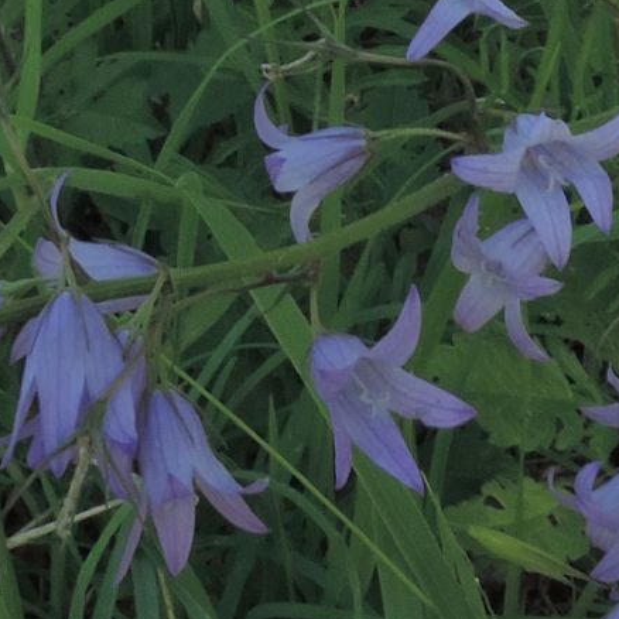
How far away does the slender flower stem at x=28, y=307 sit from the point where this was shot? ~0.261 metres
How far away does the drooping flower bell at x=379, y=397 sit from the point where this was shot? ~0.271 metres
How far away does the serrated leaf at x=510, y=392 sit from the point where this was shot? ~0.355 metres
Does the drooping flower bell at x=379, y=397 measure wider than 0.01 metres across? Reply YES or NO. YES
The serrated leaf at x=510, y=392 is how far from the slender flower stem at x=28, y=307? ~0.121 metres
